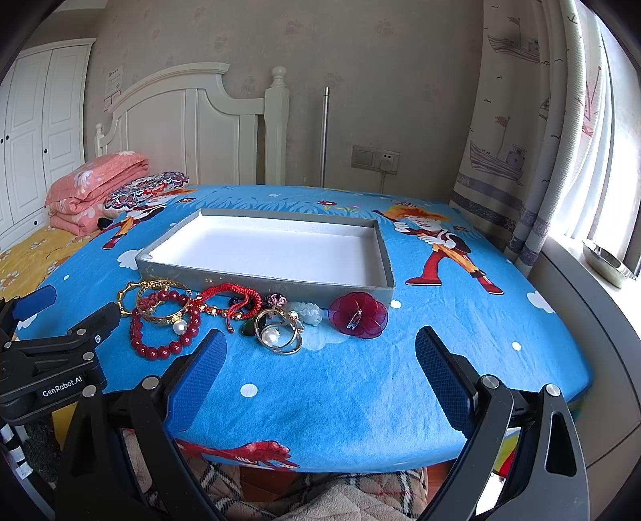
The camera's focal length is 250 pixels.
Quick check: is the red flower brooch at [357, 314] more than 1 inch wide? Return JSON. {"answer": true}
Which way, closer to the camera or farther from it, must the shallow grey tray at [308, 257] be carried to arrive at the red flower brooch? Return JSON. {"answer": "closer"}
